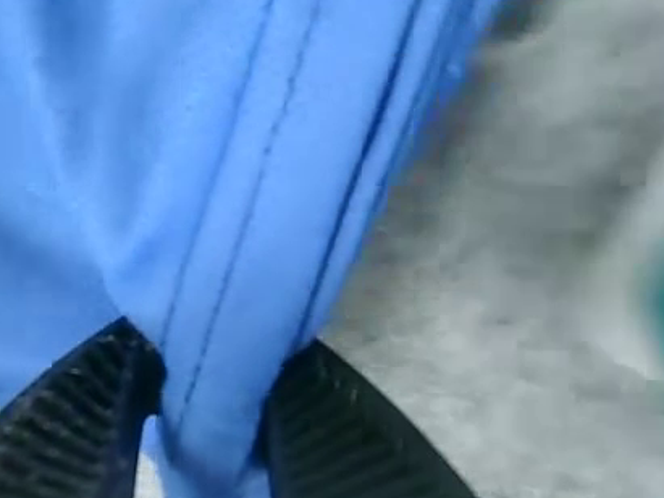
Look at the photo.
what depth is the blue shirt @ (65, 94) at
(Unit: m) 0.112 meters
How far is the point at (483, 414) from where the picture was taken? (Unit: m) 0.158 meters
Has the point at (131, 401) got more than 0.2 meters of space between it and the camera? no
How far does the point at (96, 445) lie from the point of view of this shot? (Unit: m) 0.094 meters
